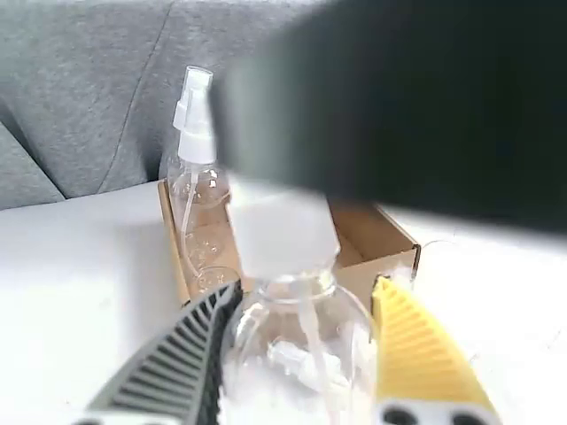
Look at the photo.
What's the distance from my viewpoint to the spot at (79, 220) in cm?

37.8 centimeters

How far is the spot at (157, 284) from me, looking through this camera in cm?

30.2 centimeters

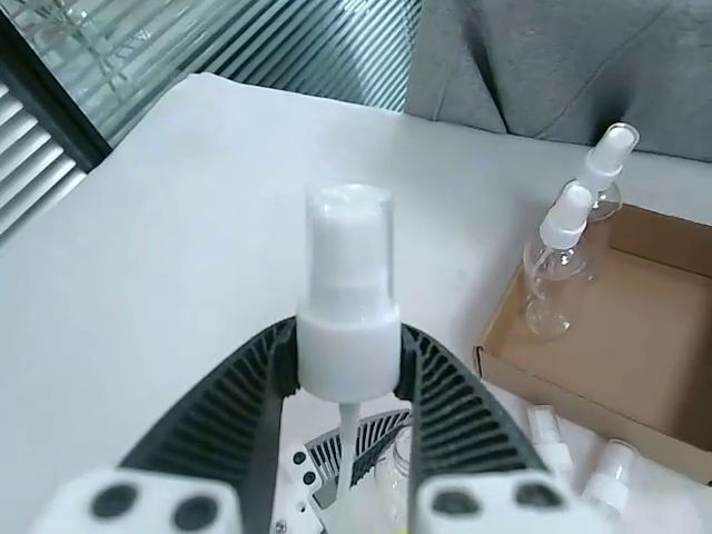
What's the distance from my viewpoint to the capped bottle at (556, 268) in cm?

32.3 centimeters

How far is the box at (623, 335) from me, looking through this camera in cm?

37.2 centimeters

